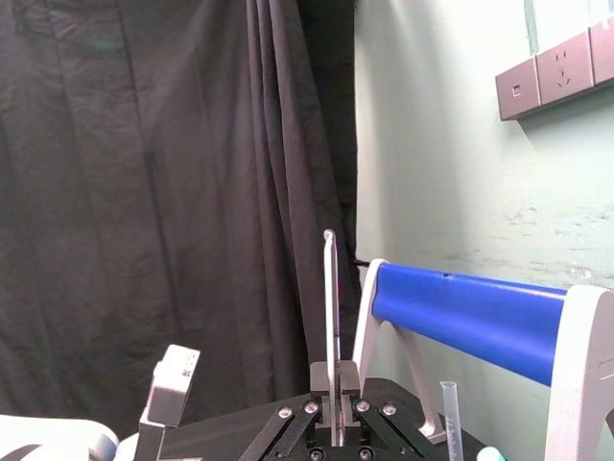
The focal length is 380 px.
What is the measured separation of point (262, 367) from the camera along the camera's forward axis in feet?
3.669

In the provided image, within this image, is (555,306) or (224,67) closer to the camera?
(555,306)

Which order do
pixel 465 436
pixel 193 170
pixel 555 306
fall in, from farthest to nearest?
pixel 193 170 → pixel 465 436 → pixel 555 306

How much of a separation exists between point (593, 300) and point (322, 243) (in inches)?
26.82

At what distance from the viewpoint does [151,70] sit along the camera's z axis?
1.115 m

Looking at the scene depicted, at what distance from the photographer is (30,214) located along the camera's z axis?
3.532ft

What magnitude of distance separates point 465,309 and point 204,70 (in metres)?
1.077

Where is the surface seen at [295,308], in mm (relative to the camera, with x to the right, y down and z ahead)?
(-39, 191, 1003)

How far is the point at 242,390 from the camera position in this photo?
117.4cm

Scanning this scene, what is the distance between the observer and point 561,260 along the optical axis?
2.199ft

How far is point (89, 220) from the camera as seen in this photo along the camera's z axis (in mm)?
1100

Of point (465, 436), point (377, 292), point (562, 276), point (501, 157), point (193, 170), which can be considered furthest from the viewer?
point (193, 170)

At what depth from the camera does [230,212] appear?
1151 millimetres

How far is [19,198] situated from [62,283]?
272mm

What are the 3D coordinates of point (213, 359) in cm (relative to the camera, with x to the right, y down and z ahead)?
(-30.0, 38.0, 116.3)

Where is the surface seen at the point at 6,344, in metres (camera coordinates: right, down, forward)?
(-0.875, 0.309, 1.075)

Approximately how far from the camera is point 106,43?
1.095m

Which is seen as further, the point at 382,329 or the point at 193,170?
the point at 382,329

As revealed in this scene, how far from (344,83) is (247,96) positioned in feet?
1.009

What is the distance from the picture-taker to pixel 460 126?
0.866 m

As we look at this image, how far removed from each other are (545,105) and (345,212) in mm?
638

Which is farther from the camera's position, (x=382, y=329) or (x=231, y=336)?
(x=382, y=329)

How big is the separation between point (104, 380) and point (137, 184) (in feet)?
1.946
